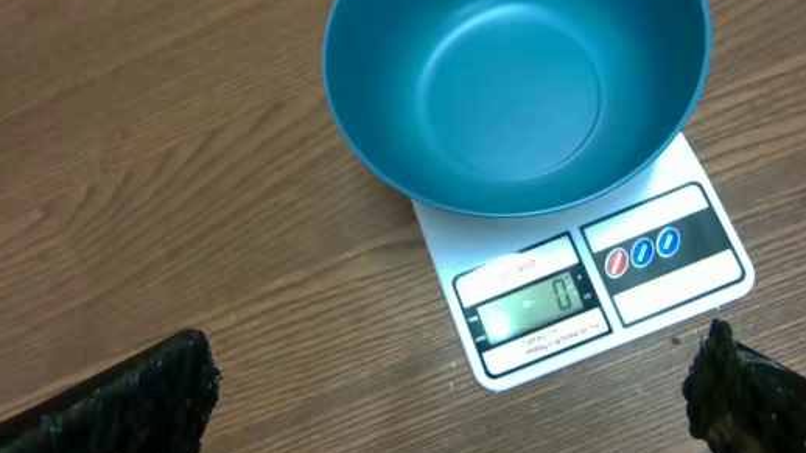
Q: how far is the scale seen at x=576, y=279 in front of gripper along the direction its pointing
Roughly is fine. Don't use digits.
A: one hundred forty-four millimetres
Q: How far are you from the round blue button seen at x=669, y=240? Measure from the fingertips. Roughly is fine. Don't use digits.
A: two hundred millimetres
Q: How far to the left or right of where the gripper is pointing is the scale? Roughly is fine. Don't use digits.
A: right by sixty millimetres
